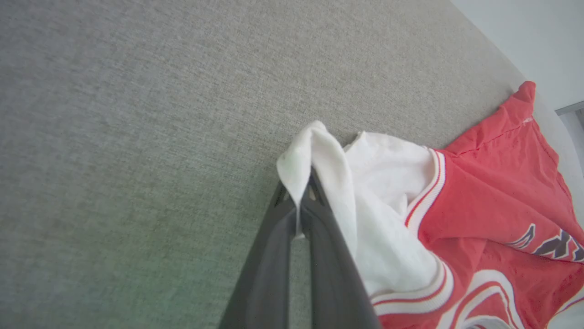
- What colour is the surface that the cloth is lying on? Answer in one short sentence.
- The surface is grey.
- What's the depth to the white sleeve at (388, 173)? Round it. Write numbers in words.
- Fourteen centimetres.
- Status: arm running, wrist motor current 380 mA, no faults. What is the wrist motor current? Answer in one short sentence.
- The wrist motor current is 380 mA.
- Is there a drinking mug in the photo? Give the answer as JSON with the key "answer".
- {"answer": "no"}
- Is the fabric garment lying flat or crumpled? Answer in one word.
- Crumpled
